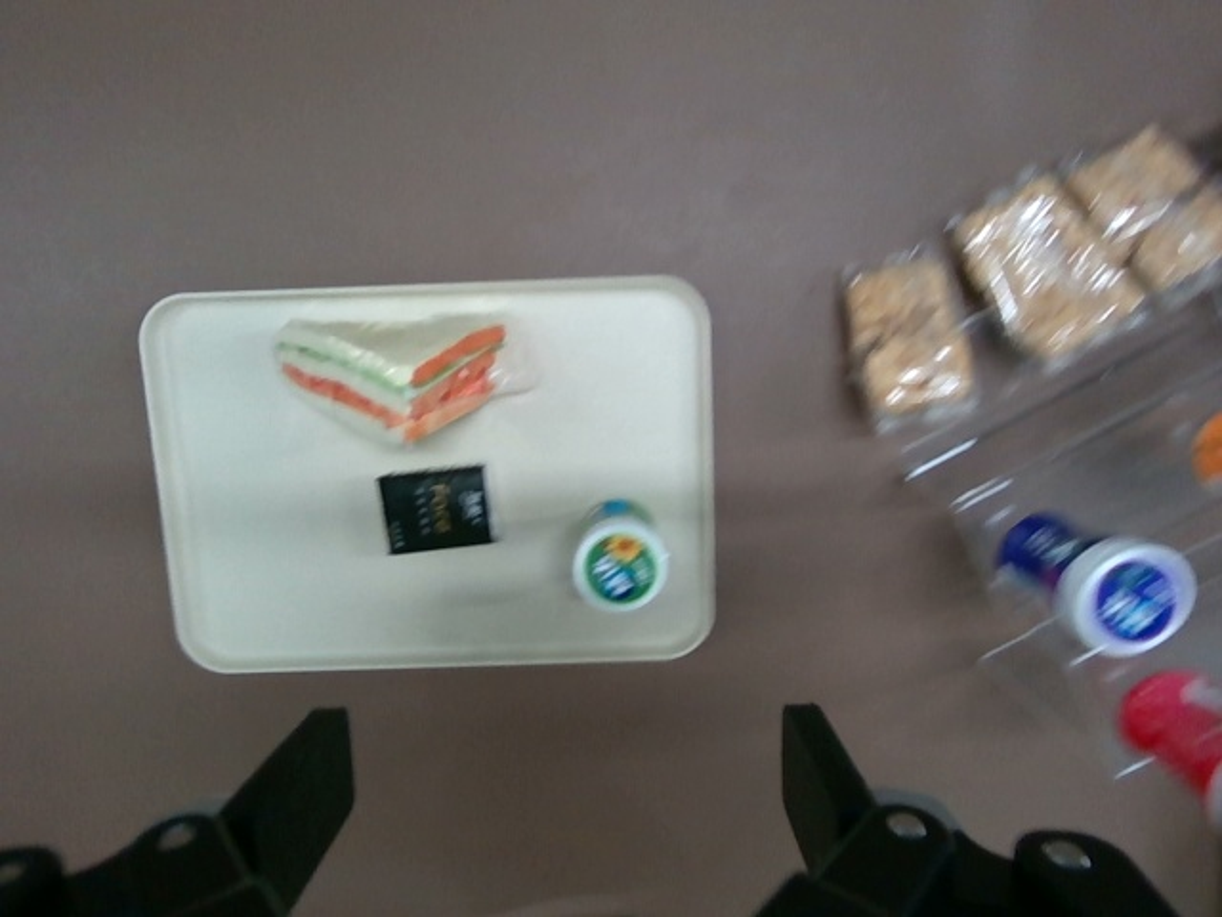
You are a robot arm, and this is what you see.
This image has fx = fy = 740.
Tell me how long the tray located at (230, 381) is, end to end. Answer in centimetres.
I'd guess 38.7 centimetres.
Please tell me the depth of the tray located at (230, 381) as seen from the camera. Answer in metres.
Approximately 0.496 metres.
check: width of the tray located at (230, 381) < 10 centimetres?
Nope
